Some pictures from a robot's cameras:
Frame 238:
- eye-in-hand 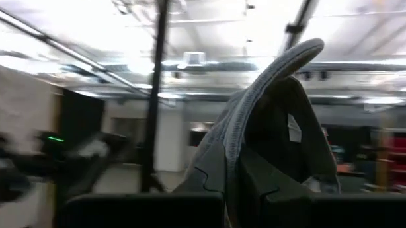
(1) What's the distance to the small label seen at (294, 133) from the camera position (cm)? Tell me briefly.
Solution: Looking through the camera, the small label seen at (294, 133) is about 14.8 centimeters away.
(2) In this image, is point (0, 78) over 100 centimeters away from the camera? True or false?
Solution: true
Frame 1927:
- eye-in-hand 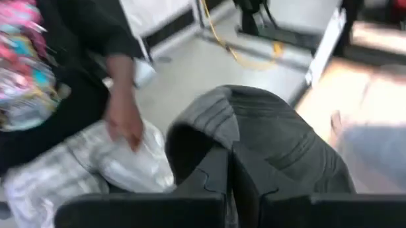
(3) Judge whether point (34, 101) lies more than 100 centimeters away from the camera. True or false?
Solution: false
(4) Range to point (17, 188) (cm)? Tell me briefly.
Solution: Seen from the camera, point (17, 188) lies at a depth of 56.3 centimeters.
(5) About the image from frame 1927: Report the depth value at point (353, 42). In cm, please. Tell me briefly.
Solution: The camera sees point (353, 42) at a depth of 50.6 centimeters.
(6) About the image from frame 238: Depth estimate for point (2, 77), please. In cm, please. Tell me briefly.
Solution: From the lens, point (2, 77) is about 185.0 centimeters away.
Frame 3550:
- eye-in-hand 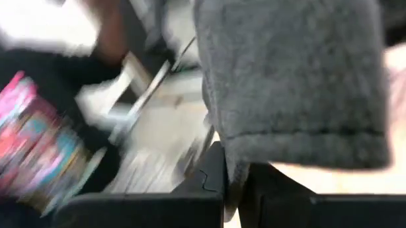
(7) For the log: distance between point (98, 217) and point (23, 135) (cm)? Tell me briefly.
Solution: Taking depth into account, point (98, 217) and point (23, 135) are 65.8 centimeters apart.
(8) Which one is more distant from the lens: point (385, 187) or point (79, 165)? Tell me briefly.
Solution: Between point (385, 187) and point (79, 165), the object deeper in the scene is point (79, 165).
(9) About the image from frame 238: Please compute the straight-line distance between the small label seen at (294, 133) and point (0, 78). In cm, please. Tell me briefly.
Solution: distance from the small label seen at (294, 133) to point (0, 78) is roughly 248.1 centimeters
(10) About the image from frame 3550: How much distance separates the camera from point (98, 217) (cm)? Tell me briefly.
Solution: Point (98, 217) appears at a camera distance of 3.5 centimeters.
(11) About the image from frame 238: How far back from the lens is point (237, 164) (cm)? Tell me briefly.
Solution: The depth of point (237, 164) is 8.3 centimeters.
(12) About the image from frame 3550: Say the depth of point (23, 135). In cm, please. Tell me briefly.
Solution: Point (23, 135) has a depth from the camera of 53.0 centimeters.
